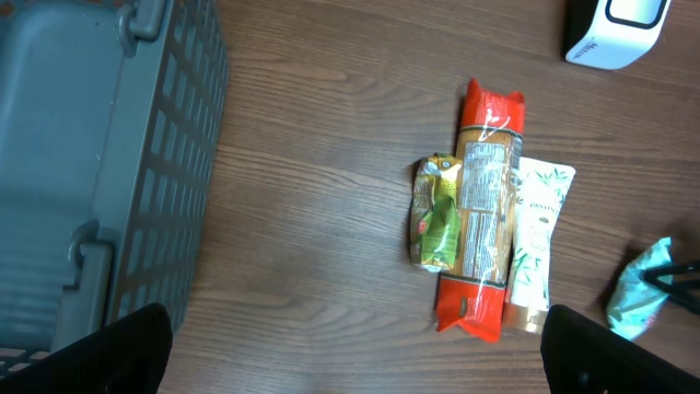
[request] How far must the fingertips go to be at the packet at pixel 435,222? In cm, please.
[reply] 31.0 centimeters
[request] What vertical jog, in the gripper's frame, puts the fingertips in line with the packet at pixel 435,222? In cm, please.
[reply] down: 12.5 centimeters
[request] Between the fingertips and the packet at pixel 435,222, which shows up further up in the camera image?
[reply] the packet at pixel 435,222
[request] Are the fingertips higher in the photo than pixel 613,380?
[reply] yes
